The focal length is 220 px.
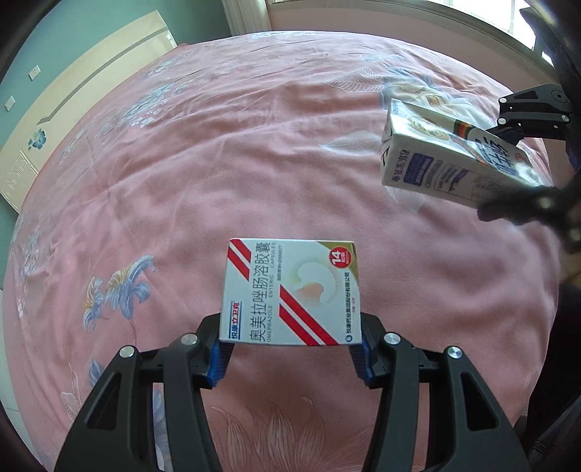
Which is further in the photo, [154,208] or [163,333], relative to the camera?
[154,208]

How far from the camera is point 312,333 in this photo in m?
0.076

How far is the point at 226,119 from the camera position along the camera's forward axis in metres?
0.271

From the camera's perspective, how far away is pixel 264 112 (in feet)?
0.878

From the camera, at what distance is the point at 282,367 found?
0.431 feet

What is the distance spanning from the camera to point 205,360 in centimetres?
6.9

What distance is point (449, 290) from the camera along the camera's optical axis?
0.132 m

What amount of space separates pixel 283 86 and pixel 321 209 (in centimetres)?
23.9

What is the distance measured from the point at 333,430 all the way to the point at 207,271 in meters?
0.153

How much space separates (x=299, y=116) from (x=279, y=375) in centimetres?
28.3

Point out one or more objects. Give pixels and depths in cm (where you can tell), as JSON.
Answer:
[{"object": "window", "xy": [508, 18]}, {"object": "medicine box", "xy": [292, 292], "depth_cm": 8.2}, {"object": "pink bedspread", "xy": [254, 153], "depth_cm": 22.6}]

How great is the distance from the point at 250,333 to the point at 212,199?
16.3 centimetres

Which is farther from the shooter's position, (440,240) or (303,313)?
(440,240)

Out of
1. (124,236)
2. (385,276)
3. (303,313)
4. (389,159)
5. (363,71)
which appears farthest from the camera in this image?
(363,71)

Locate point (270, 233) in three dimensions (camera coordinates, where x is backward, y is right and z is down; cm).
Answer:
(-18.1, -1.8, -0.6)

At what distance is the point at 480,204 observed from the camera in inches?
3.92

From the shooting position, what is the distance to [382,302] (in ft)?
0.459

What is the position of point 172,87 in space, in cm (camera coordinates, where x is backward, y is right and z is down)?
(-44.8, -34.1, -43.5)
